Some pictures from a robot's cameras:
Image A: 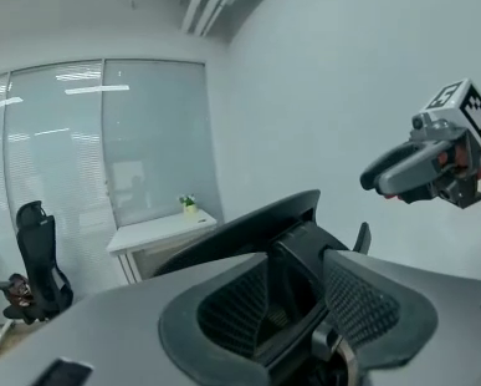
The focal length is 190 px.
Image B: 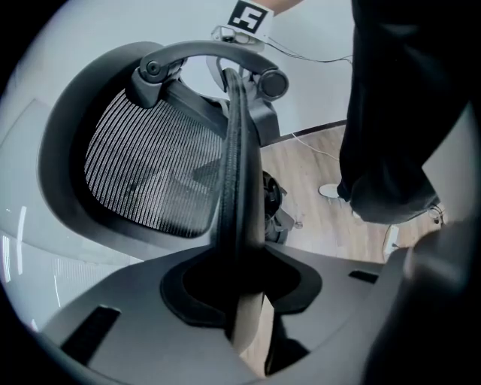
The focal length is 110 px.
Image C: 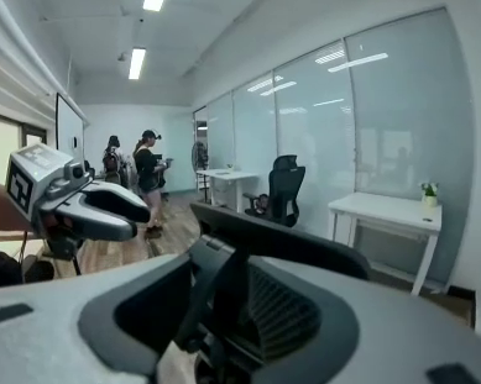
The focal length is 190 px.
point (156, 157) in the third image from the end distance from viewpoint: 1.88 m
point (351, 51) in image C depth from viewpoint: 1.44 m
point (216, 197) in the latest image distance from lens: 3.92 m
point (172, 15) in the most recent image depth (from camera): 1.93 m
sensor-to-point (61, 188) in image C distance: 0.18 m
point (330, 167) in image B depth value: 0.91 m
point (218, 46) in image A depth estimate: 1.91 m
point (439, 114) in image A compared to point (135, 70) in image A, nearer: point (439, 114) in image A
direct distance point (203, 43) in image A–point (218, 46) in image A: 0.18 m
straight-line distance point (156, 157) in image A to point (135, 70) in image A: 0.91 m
